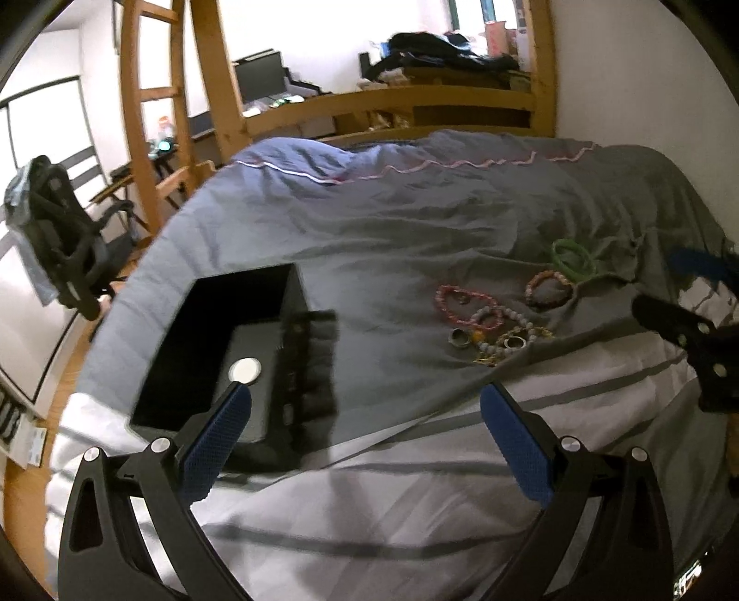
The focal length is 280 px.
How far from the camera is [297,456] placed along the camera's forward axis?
0.18 metres

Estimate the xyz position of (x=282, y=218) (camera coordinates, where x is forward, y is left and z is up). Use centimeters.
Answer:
(41.6, 13.2, 13.8)

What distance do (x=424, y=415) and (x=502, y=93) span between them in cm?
102.7

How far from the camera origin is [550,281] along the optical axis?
0.28 metres

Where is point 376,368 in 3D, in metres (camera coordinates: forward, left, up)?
(0.234, -0.008, -0.050)

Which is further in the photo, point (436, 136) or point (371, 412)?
point (436, 136)

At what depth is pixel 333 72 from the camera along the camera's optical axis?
143.5cm

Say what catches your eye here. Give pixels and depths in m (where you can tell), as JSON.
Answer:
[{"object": "brown-pink bead bracelet", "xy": [549, 288]}, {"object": "gold chain", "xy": [494, 345]}, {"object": "grey duvet", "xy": [415, 222], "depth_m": 0.364}, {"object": "open black jewelry box", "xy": [240, 351], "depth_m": 0.271}, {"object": "striped sheet", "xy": [369, 508], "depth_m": 0.124}, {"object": "pink bead bracelet", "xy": [467, 307]}]

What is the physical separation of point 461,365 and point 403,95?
828 millimetres

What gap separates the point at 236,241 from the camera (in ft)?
1.24

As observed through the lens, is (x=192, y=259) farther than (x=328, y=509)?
Yes

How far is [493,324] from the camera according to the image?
255 millimetres

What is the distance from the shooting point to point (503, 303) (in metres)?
0.27

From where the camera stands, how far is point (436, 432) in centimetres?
17.8

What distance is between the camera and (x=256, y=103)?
4.575 feet

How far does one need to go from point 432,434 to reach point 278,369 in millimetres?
113

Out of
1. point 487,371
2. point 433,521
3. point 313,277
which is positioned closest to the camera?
point 433,521

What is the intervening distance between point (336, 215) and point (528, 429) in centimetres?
39.8
